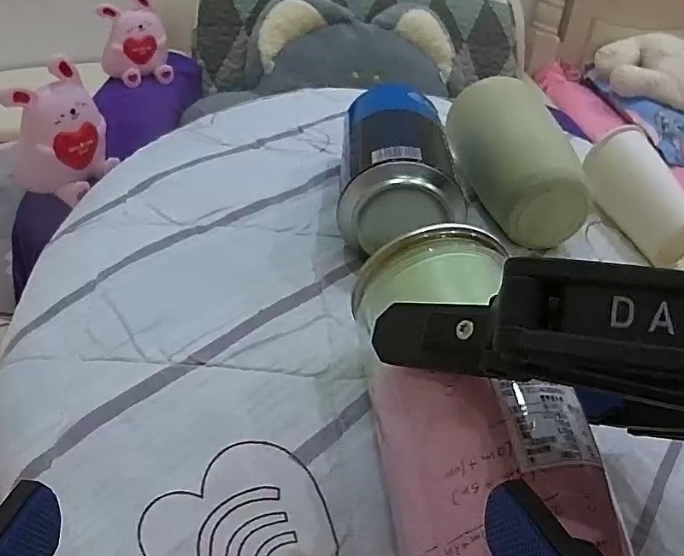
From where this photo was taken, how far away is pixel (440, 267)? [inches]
Around 7.2in.

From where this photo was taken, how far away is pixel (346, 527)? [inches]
Around 6.4in.

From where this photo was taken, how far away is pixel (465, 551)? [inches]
Around 4.8in.

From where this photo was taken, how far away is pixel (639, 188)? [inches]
Around 12.7in.

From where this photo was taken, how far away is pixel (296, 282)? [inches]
Around 9.9in.

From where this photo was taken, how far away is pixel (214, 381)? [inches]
Around 7.8in.

